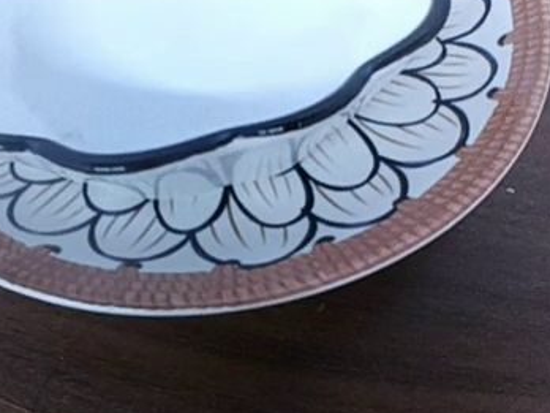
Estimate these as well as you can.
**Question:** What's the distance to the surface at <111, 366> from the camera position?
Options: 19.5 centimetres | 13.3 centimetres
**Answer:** 13.3 centimetres

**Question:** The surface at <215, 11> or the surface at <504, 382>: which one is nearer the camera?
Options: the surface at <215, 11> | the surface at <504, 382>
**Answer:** the surface at <504, 382>

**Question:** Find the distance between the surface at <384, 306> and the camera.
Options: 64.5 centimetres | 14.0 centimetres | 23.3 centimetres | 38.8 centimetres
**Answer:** 14.0 centimetres

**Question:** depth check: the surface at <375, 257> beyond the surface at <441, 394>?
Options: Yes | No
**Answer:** No

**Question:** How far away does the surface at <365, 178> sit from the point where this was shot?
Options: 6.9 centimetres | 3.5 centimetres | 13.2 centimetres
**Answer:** 13.2 centimetres

